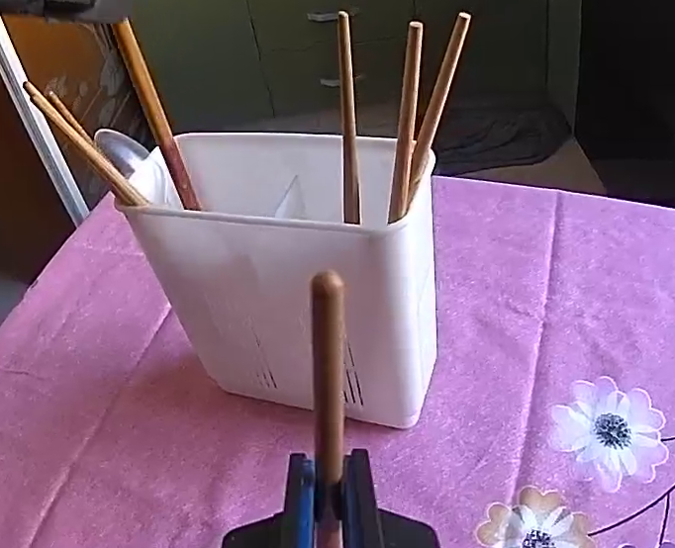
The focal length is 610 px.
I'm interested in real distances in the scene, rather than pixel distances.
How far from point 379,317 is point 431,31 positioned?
1.625 m

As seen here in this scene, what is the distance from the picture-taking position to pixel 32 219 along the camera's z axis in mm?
1444

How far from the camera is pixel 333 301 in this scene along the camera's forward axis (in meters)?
0.100

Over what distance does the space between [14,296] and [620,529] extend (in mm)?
1746

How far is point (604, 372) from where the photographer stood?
348 mm

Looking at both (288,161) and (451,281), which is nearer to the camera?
(288,161)

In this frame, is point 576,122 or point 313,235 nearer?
point 313,235

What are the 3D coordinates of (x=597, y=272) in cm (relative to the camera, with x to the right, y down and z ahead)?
(18.5, -0.4, 40.8)

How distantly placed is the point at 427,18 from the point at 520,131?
449mm

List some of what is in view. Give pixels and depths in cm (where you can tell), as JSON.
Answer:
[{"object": "white utensil holder", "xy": [304, 290]}, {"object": "spoon", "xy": [131, 161], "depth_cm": 28.9}, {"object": "pink flowered tablecloth", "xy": [571, 290], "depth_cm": 39.9}, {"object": "brown chopstick", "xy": [329, 369], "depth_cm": 10.5}]

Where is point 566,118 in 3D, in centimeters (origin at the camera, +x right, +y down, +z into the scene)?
(68.8, -47.8, 171.0)

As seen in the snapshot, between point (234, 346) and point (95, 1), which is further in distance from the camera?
point (234, 346)

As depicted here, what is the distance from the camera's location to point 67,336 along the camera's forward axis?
1.449 feet

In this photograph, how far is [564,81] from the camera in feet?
5.379

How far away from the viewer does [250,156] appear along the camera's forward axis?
0.996 ft

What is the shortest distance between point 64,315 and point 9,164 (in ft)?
3.537

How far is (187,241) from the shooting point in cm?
27.2

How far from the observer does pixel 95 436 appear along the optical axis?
36.9 centimetres
